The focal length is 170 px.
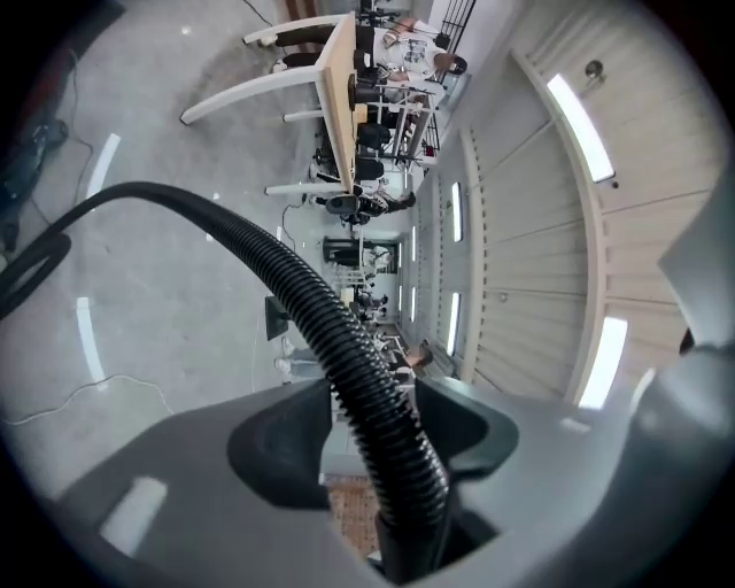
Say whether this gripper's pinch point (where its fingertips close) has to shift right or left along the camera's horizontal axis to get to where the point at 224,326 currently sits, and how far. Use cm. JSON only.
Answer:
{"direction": "left", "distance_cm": 93.2}

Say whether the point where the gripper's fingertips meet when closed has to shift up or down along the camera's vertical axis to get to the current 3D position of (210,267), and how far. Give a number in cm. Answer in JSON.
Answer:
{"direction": "up", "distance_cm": 21.4}

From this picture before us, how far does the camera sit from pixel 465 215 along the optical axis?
2.906m

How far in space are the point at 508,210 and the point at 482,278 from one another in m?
1.162

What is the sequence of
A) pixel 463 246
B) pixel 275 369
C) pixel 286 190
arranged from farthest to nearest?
pixel 463 246 > pixel 275 369 > pixel 286 190

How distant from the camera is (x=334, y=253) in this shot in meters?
3.482

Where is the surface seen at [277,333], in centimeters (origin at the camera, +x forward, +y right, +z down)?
(154.4, -91.8, 37.3)

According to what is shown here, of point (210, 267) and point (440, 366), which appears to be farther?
point (440, 366)

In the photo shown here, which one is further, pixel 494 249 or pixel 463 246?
pixel 463 246

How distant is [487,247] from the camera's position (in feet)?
8.260

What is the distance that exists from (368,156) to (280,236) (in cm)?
262.6

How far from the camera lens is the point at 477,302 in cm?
271.4

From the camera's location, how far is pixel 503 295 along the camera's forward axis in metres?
2.179

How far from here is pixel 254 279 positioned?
3.946 feet

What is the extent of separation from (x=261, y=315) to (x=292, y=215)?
1173mm

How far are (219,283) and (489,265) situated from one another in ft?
10.806

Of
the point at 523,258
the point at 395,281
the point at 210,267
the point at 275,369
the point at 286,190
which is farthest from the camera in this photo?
the point at 395,281

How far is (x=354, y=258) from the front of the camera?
3.467 metres

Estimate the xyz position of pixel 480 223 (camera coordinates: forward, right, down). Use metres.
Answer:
(2.577, 1.865, -1.240)

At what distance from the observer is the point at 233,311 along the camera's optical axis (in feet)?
3.211

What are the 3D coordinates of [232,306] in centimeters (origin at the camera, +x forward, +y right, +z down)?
(96.9, -92.3, 7.1)

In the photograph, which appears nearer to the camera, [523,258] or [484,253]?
[523,258]

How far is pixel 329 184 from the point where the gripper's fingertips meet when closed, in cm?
147.1

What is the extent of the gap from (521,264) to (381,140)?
2.707 m

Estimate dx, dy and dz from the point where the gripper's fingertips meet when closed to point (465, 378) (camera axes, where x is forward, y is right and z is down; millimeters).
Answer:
(2737, 1748, 1509)

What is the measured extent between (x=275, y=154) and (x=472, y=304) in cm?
336.4

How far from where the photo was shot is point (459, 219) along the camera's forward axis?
276.9cm
